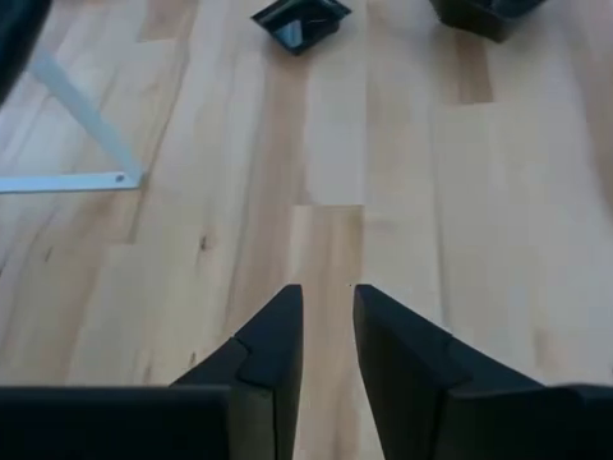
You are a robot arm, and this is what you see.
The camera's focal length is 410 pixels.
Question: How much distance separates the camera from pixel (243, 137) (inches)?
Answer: 12.2 inches.

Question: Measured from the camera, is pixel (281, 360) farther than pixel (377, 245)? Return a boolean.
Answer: False

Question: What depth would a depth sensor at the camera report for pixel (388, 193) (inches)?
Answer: 10.5 inches.

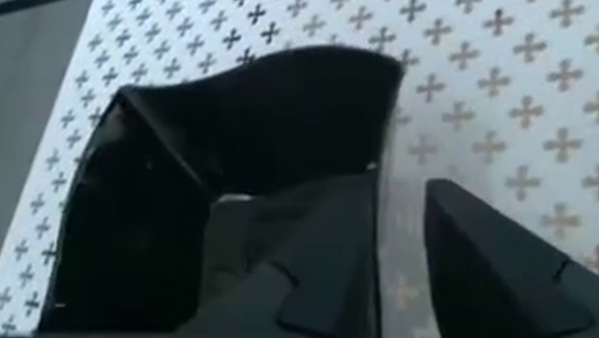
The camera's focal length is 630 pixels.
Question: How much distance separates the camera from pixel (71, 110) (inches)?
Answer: 9.2 inches.

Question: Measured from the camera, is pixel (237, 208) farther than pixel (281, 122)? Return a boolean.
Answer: True

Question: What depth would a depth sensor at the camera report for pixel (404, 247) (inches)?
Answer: 5.4 inches.

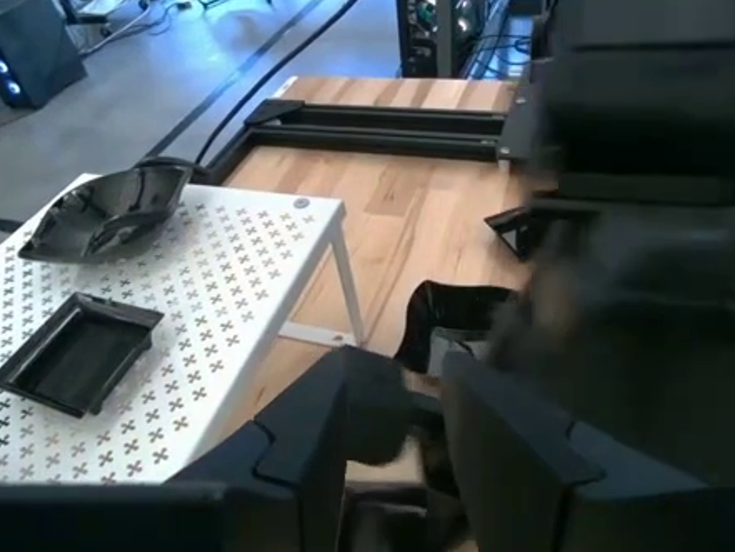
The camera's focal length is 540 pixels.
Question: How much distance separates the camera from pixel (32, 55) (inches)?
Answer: 115.9 inches.

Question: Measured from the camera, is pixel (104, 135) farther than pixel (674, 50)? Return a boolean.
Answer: True

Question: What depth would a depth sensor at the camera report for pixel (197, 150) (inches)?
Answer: 95.4 inches.

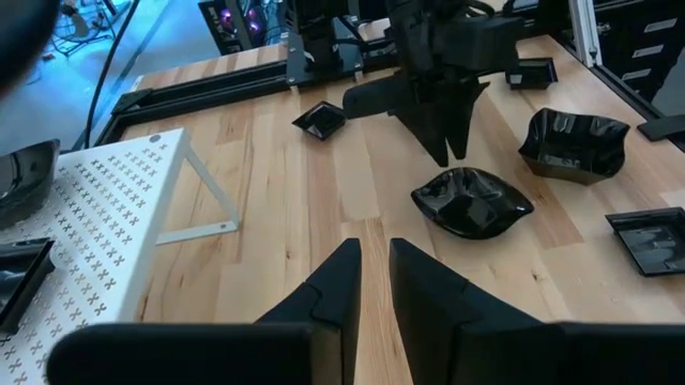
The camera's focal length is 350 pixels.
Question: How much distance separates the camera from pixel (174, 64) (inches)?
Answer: 109.6 inches.

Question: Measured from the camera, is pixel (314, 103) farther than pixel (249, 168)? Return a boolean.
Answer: True

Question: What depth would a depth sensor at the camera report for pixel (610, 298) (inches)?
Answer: 10.9 inches.

